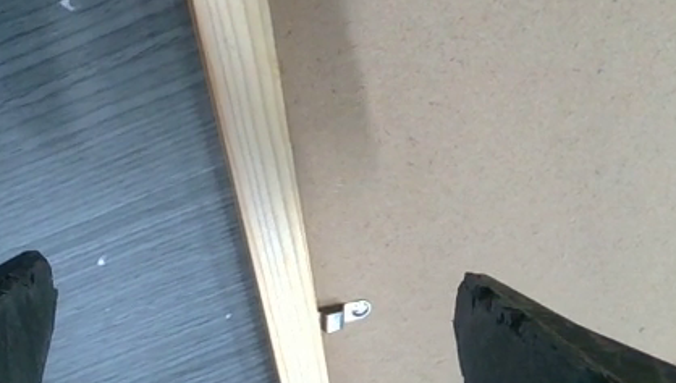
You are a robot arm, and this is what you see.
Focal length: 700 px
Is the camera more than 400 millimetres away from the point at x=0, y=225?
no

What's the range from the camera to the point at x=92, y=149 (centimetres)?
Around 16.7 centimetres.

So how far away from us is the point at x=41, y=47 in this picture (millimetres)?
Somewhere near 148 millimetres.

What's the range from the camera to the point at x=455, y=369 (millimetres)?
Estimated at 249 millimetres.

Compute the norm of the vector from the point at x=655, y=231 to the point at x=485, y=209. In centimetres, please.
Close to 7.6 centimetres.

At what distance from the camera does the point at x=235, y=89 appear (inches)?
The camera is 6.1 inches from the point at x=235, y=89.

